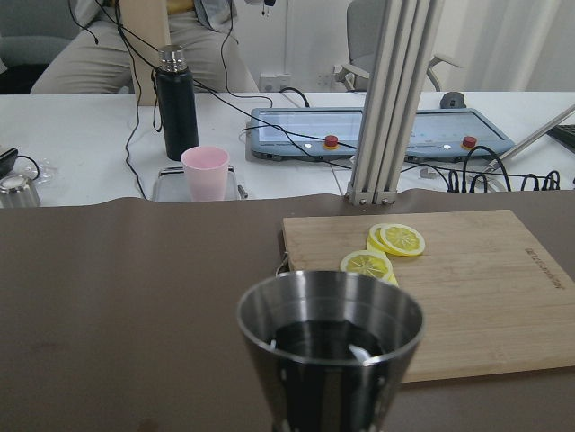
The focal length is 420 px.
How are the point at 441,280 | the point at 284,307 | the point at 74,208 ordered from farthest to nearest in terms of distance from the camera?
the point at 74,208 → the point at 441,280 → the point at 284,307

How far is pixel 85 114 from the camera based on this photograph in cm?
105.7

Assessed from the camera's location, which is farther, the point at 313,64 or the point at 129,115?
the point at 313,64

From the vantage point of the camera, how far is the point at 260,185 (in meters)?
0.83

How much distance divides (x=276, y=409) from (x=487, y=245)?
419mm

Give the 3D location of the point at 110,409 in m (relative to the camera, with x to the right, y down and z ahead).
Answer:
(-0.153, 0.165, 0.360)

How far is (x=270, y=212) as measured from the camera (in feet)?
1.94

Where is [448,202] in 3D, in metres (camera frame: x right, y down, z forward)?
(0.242, -0.023, 0.629)

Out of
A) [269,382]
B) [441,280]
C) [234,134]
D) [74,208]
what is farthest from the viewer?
[234,134]

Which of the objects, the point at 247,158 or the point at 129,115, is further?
the point at 129,115

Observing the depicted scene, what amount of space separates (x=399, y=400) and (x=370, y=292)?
0.19 metres

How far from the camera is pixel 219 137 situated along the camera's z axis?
0.99m

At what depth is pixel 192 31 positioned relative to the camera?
4.471ft

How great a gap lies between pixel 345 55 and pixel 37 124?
6.059ft

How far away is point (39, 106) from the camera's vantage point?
1.08 m

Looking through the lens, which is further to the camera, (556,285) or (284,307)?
(556,285)

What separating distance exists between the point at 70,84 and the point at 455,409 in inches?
51.35

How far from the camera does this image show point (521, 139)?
105.5 cm

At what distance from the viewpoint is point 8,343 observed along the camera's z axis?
16.02 inches

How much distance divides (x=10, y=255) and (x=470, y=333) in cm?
53.1

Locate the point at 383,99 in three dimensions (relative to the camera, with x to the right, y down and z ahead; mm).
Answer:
(118, -147, 518)

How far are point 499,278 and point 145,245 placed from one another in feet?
1.41

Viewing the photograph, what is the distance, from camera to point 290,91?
1234 millimetres
